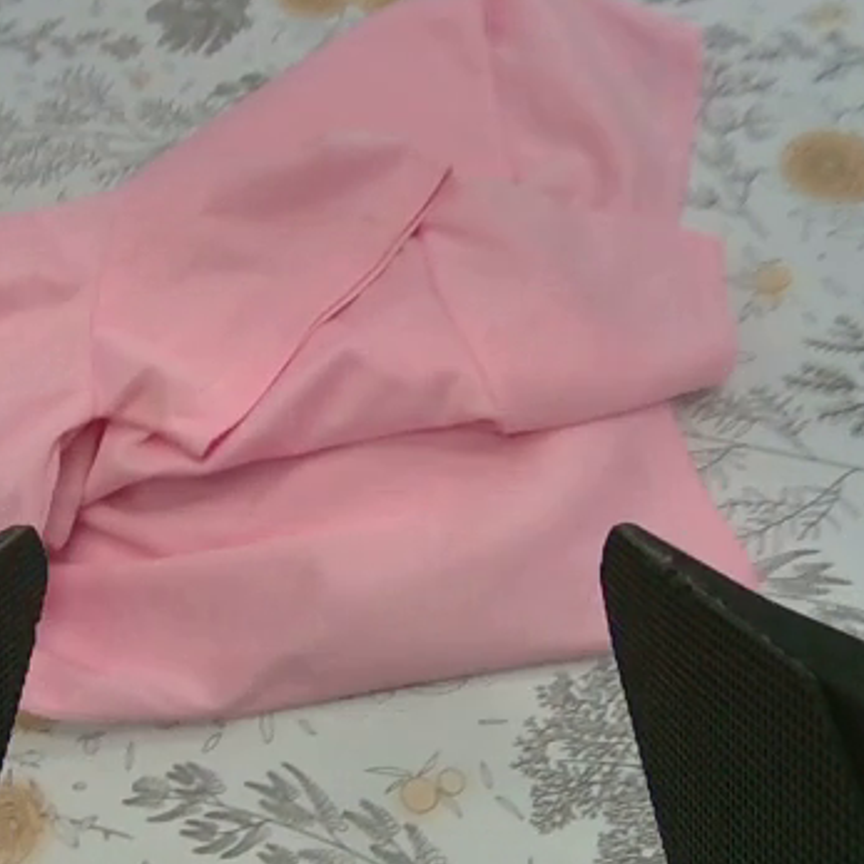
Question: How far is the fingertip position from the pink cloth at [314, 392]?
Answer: ~7.8 inches

